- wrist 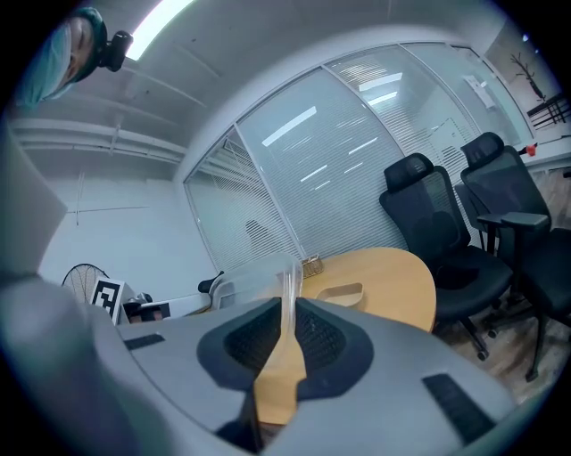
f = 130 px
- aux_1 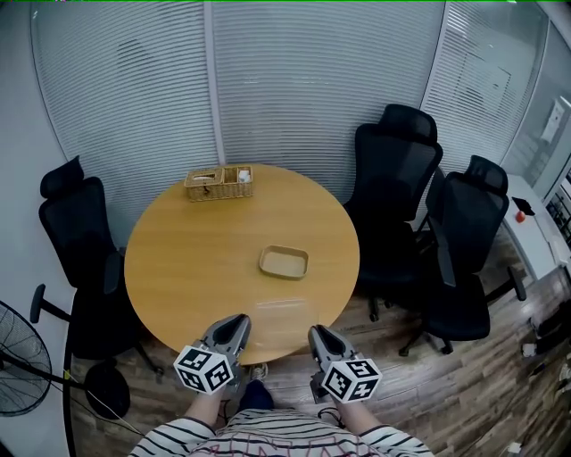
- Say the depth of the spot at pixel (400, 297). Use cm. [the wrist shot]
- approximately 28.1cm
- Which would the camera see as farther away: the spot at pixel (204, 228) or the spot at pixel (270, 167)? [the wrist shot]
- the spot at pixel (204, 228)
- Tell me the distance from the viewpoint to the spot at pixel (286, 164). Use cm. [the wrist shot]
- approximately 109.3cm
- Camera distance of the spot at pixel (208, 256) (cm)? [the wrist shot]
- approximately 154.6cm
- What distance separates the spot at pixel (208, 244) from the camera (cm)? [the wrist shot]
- approximately 152.9cm
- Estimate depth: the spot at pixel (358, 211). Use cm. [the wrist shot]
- approximately 95.7cm
